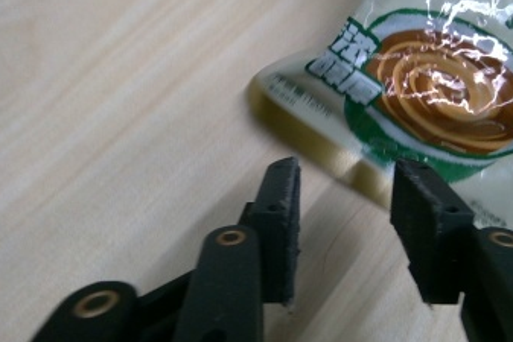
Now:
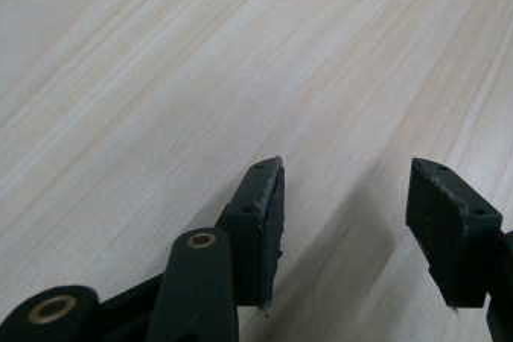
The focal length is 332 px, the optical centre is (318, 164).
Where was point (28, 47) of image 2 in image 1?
[81, 35]
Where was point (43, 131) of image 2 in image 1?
[91, 108]
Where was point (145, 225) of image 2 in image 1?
[176, 196]
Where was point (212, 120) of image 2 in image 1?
[239, 108]
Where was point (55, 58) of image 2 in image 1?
[104, 45]
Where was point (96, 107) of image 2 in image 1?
[137, 90]
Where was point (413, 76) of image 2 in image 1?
hidden
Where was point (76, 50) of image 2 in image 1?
[122, 40]
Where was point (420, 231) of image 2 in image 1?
on the gripper
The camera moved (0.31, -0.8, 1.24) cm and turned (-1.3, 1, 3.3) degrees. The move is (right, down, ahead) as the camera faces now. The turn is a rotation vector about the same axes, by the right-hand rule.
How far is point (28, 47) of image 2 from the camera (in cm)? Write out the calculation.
Match in image 1: (81, 35)
Lens distortion: small
Corrected for the turn = (81, 35) rotated by (1.3, -1, -3.3) degrees = (63, 39)
Parallax in x = 63 - 28 = 35 px
Pixels from centre = 63 - 318 = -255 px
Depth = (focal length * move right - pixels from centre * move ahead) / parallax = (332 * 0.31 - (-255) * 1.24) / 35 = (102.92 - (-316.2)) / 35 = 419.12 / 35 = 12.0 cm
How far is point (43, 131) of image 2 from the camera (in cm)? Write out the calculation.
Match in image 1: (91, 108)
Lens distortion: small
Corrected for the turn = (91, 108) rotated by (1.3, -1, -3.3) degrees = (78, 113)
Parallax in x = 78 - 43 = 35 px
Pixels from centre = 78 - 318 = -240 px
Depth = (focal length * move right - pixels from centre * move ahead) / parallax = (332 * 0.31 - (-240) * 1.24) / 35 = (102.92 - (-297.6)) / 35 = 400.52 / 35 = 11.4 cm
